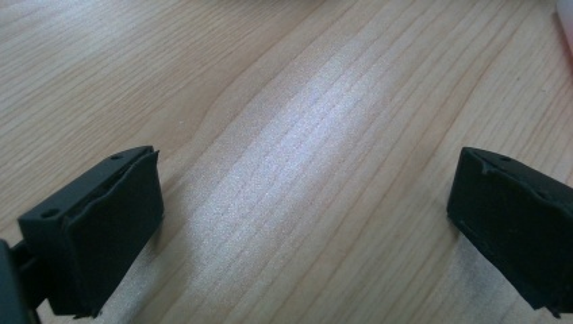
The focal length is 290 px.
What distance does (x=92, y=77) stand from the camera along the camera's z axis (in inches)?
4.59

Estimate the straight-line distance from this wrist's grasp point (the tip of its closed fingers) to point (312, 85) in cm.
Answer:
3.3

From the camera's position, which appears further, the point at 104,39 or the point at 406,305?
the point at 104,39

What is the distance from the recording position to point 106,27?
12.7 cm

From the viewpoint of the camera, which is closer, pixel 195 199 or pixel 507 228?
pixel 507 228

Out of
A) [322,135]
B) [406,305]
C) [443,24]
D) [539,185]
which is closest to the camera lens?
[539,185]

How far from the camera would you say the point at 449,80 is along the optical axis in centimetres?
11.8

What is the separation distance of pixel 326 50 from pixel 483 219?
85 millimetres

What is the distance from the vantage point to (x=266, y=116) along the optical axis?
0.362 feet

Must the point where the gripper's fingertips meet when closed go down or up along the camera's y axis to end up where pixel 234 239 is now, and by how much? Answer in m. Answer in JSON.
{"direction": "down", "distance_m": 0.023}

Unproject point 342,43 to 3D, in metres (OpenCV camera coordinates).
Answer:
(0.024, -0.050, 0.125)

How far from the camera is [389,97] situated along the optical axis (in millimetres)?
114

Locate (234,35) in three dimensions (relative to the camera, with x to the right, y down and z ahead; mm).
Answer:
(-22, -54, 126)

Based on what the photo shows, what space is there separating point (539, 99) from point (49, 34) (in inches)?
8.03

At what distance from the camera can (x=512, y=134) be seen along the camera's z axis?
0.109 meters

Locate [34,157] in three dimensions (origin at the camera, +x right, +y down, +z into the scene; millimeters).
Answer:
(-89, -2, 103)

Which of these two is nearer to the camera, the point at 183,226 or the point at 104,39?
the point at 183,226

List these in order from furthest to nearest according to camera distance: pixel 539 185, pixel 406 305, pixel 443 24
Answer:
pixel 443 24 > pixel 406 305 > pixel 539 185

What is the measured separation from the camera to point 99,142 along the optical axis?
0.106m

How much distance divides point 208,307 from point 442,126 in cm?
10.2

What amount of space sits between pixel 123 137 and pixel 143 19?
0.192 feet

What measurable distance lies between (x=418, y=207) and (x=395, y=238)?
1.4cm

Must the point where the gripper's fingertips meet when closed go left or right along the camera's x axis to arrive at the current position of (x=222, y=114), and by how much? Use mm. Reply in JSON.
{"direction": "left", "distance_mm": 34}

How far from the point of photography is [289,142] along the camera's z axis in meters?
0.106

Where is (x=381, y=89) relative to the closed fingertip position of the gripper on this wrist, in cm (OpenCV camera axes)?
(2.8, -3.1, 0.4)

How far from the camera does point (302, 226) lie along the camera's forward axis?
0.095m

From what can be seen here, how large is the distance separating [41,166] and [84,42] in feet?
0.186
